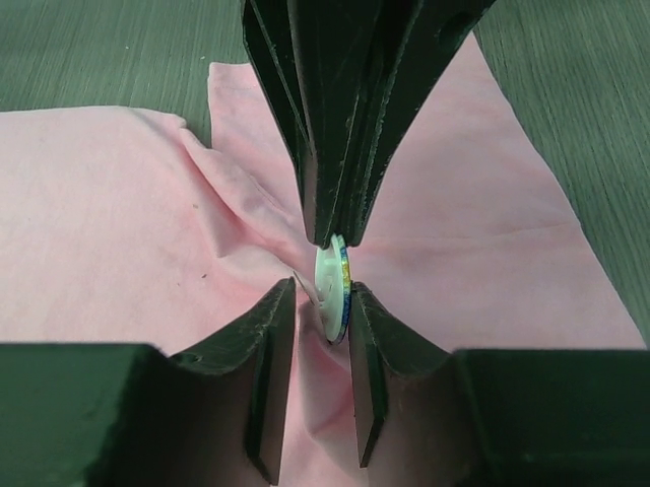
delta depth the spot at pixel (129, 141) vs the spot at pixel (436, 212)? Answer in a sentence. The depth of the spot at pixel (129, 141) exceeds that of the spot at pixel (436, 212) by 5.7 centimeters.
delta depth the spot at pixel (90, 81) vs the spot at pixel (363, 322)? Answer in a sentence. The depth of the spot at pixel (90, 81) exceeds that of the spot at pixel (363, 322) by 21.4 centimeters.
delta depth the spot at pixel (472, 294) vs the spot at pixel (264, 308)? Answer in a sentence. The depth of the spot at pixel (472, 294) exceeds that of the spot at pixel (264, 308) by 9.0 centimeters.
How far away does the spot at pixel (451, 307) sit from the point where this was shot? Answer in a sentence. The spot at pixel (451, 307) appears at a camera distance of 20.1 centimeters.
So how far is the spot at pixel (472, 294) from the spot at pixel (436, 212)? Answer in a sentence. The distance from the spot at pixel (472, 294) to the spot at pixel (436, 212) is 5.0 centimeters.
